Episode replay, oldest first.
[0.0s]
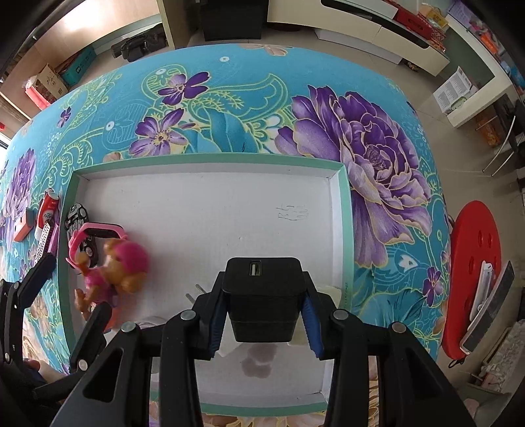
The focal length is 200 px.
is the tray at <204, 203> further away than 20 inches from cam No
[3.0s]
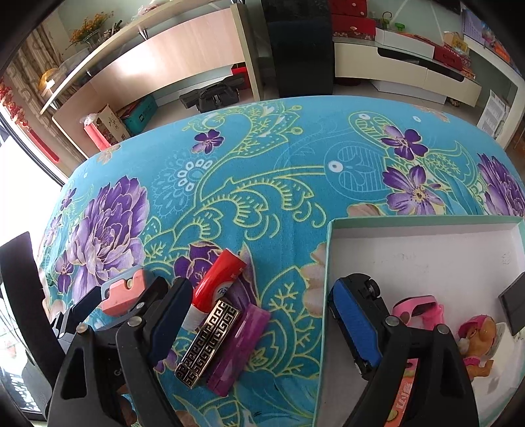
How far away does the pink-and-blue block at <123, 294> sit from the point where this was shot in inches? The pink-and-blue block at <123, 294> sits about 5.9 inches away.
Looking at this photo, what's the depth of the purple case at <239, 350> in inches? It's 5.0 inches away.
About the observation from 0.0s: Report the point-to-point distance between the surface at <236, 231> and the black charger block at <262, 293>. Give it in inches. roughly 3.5 inches
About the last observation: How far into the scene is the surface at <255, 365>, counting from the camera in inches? That's 5.0 inches.
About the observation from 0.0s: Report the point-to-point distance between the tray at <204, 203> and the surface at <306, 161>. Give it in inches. Approximately 3.8 inches.
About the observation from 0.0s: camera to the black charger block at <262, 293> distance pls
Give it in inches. About 3.6 inches from the camera.
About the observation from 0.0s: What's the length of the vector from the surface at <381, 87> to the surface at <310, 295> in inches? 12.7 inches or so.
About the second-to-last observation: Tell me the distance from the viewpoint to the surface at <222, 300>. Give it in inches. Estimated at 3.6 inches.
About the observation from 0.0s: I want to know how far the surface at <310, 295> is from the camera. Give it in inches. I'd say 3.7 inches.
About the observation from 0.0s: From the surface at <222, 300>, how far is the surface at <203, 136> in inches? roughly 6.5 inches
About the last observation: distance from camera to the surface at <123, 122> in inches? It's roughly 40.6 inches from the lens.
